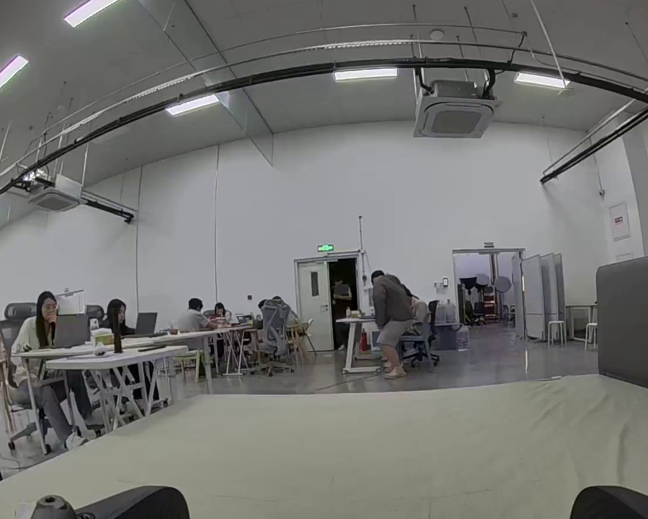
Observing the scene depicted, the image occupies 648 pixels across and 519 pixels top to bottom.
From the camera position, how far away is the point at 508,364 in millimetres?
4101

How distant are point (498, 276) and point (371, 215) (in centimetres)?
330.1

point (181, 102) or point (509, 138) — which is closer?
point (181, 102)

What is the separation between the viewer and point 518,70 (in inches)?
132.14

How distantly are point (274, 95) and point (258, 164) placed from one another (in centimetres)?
185.9

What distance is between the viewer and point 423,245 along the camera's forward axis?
7.13 m

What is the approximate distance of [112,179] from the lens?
28.899ft

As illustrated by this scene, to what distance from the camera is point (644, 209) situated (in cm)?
516.1

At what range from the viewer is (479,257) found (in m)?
7.29

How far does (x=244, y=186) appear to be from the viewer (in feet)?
26.25

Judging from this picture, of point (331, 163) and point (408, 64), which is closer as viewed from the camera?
point (408, 64)

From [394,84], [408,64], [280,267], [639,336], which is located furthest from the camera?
[280,267]

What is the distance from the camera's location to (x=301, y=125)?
25.848 feet

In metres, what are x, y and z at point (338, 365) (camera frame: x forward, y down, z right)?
(5.266, 1.707, 0.215)

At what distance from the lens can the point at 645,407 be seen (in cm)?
62.6

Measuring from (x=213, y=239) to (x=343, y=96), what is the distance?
4.36m

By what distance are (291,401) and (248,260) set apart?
656.4 centimetres

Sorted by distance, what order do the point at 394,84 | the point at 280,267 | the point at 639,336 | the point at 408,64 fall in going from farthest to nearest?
the point at 280,267 > the point at 394,84 > the point at 408,64 > the point at 639,336

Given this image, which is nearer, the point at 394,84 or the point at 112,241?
the point at 394,84

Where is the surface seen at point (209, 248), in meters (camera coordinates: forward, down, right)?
(7.884, -0.320, -2.753)

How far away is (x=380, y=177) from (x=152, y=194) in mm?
5928

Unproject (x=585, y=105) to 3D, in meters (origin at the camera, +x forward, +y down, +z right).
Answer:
(5.723, -3.924, 5.666)

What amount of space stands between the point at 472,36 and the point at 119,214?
8661mm
